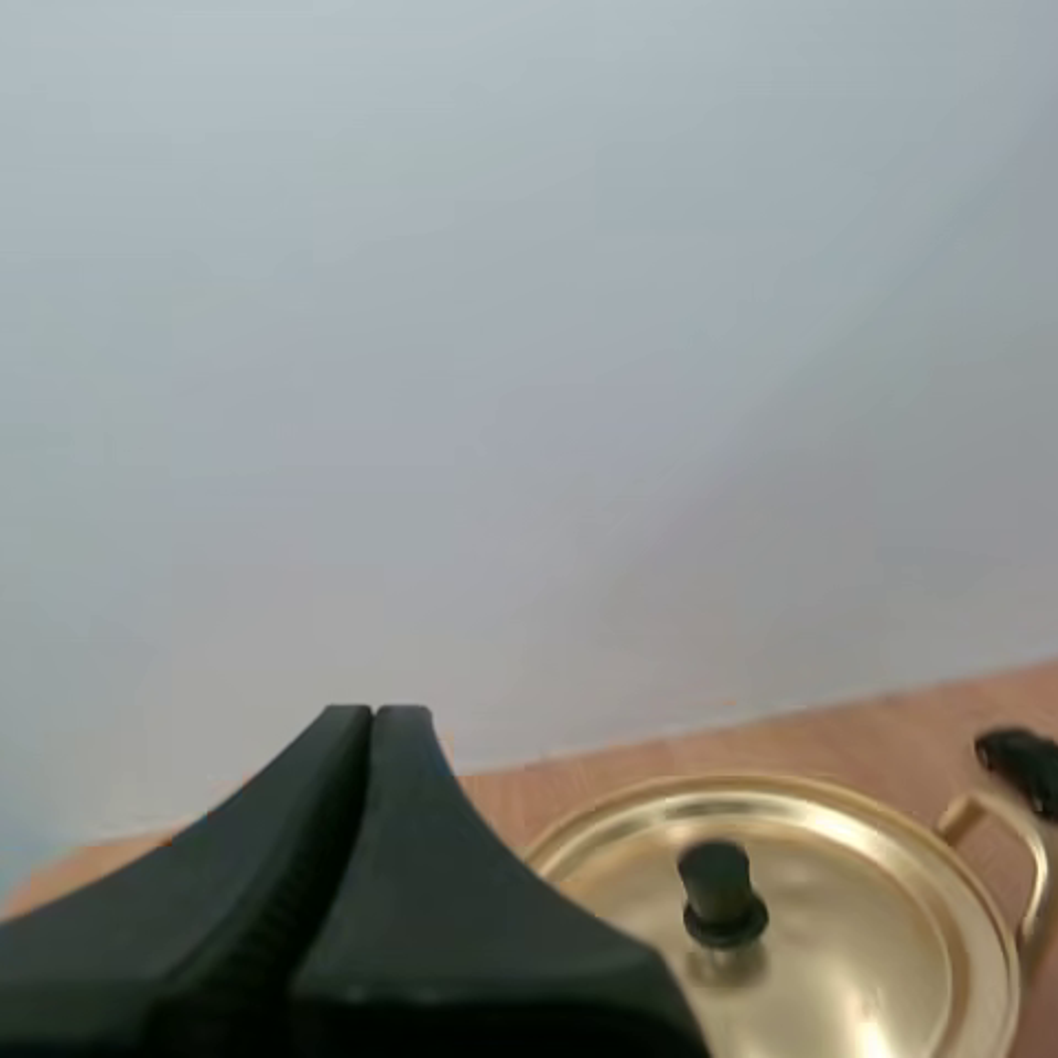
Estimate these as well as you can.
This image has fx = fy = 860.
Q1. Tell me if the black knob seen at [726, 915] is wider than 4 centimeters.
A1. Nope

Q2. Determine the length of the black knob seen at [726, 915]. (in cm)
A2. 3.3 centimeters

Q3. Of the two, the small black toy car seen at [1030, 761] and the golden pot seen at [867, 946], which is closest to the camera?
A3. The golden pot

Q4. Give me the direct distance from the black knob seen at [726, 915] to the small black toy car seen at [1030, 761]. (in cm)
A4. 22.8 centimeters

